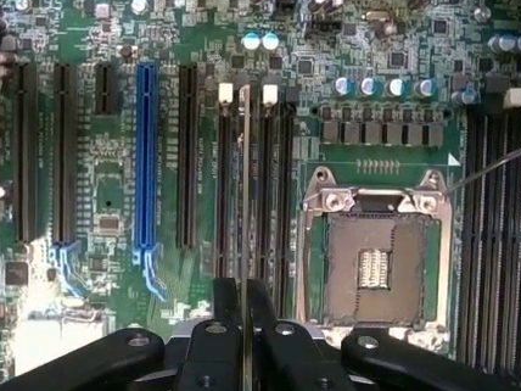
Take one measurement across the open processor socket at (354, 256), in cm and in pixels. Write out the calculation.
True size ~ 7.6 cm
Endpoints: (299, 255), (449, 260)
Size in pixels = sqrt((449 - 299)**2 + (260 - 255)**2) = 150 px
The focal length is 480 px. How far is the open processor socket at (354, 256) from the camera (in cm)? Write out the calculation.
Distance from the camera = focal length * true size / size in pixels = 480 * 7.6 / 150 = 24.3 cm
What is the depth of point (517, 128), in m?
0.235
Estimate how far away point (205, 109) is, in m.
0.241
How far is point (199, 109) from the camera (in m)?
0.241
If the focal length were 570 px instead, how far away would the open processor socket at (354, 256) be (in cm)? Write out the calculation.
Distance from the camera = focal length * true size / size in pixels = 570 * 7.6 / 150 = 28.9 cm
